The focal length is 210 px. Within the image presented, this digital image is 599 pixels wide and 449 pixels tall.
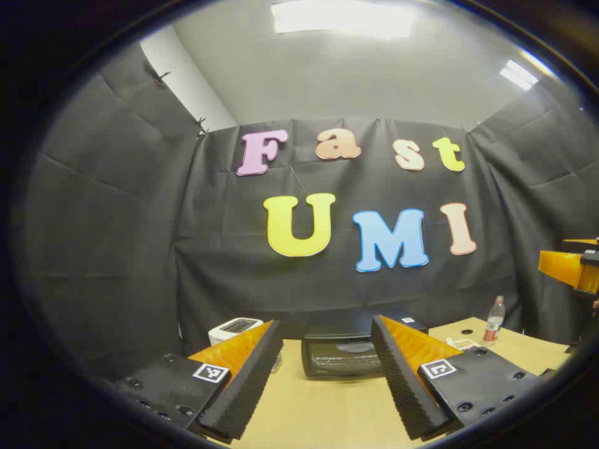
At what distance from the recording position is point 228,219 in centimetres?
101.5

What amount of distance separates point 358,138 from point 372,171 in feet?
0.931

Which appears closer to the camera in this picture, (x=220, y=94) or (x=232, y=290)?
(x=232, y=290)

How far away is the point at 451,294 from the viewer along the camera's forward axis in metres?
0.733

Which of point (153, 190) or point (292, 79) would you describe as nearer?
point (153, 190)

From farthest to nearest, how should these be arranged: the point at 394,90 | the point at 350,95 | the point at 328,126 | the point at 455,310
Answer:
the point at 350,95 > the point at 394,90 > the point at 328,126 > the point at 455,310

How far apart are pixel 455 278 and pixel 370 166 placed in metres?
0.819

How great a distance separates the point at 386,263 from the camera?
0.860 meters

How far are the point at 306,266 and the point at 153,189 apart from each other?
2.871 ft

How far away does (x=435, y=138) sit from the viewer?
1.015 m

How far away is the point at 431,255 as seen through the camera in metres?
0.826

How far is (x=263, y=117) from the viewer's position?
2155 mm

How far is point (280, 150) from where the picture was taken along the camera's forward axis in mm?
1136

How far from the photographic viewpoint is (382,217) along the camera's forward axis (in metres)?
0.929

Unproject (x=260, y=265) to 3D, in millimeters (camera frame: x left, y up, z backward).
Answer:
(191, -218, -934)

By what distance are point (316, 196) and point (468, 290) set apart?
0.992 metres

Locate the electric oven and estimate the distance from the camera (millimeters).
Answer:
(341, 354), 446 millimeters

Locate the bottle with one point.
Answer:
(494, 321)

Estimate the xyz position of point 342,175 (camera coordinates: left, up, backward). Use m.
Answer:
(-0.225, 0.301, -1.025)
